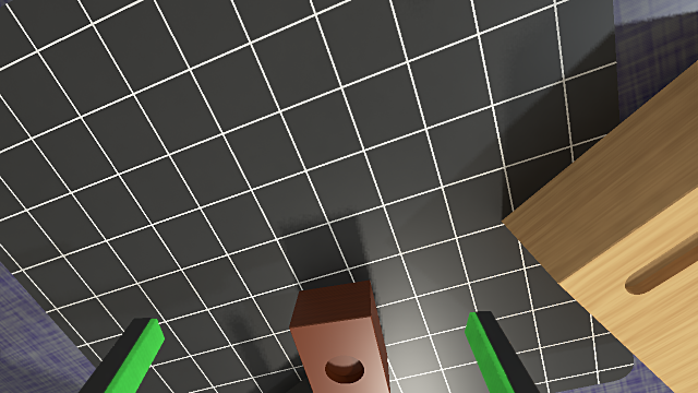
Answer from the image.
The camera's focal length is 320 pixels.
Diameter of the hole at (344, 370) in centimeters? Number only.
2.4

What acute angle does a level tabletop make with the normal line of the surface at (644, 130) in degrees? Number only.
0

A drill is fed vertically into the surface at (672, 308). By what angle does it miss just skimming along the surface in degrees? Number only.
90

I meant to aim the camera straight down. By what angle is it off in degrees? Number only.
22

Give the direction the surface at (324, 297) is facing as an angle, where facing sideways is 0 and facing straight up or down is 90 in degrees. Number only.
0

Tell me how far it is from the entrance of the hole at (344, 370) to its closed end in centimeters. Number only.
0.6

